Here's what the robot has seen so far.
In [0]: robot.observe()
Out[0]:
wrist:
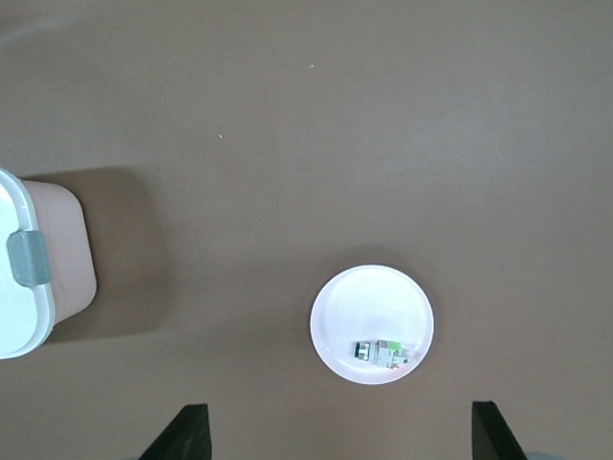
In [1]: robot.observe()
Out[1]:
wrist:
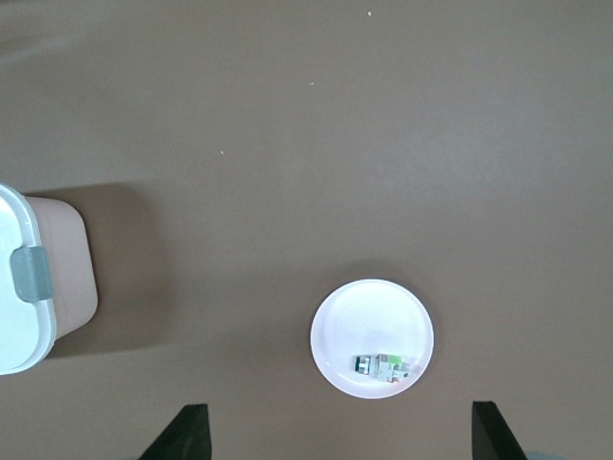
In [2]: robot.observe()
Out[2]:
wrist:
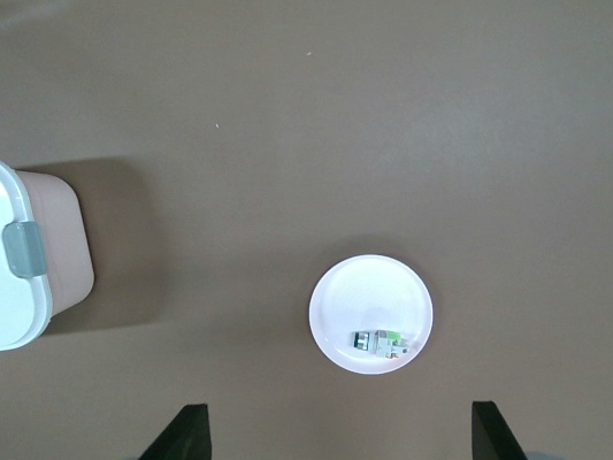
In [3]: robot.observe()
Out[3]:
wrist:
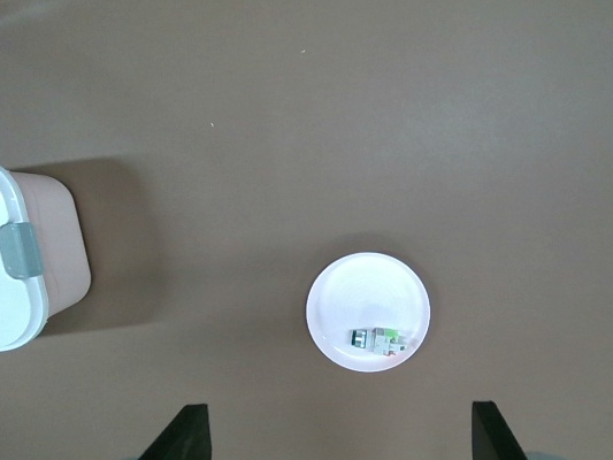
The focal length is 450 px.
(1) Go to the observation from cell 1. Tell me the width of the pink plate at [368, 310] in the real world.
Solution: 187 mm
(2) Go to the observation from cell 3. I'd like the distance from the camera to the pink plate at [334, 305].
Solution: 674 mm
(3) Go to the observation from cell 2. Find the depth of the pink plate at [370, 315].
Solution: 675 mm
